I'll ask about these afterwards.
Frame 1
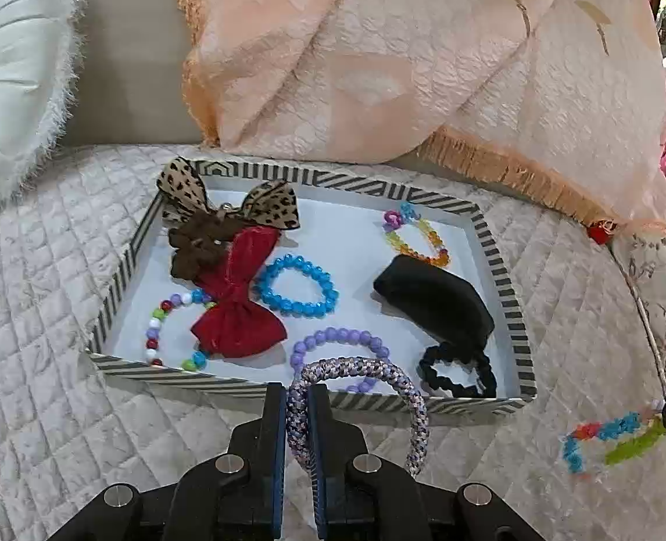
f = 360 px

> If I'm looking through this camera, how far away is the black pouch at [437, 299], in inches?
about 11.2 inches
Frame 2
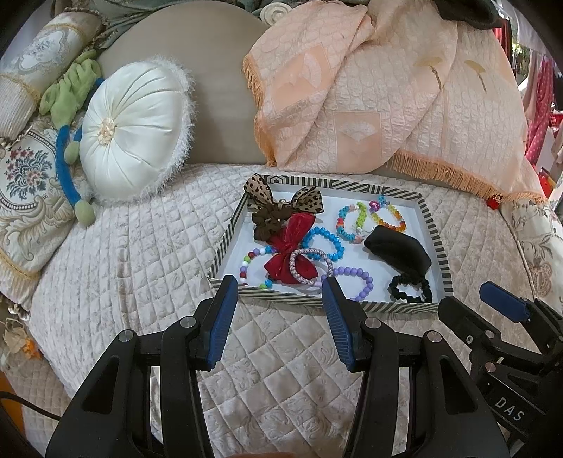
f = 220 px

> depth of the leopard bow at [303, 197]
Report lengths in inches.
about 13.2 inches
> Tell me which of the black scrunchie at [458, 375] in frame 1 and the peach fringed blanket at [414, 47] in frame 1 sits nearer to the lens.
the black scrunchie
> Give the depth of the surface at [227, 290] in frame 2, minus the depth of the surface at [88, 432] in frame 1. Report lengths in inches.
-3.3 inches
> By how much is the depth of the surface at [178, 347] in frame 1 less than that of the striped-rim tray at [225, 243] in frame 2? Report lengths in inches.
2.5 inches
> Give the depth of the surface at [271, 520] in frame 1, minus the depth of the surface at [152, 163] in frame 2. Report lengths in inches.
-13.3 inches
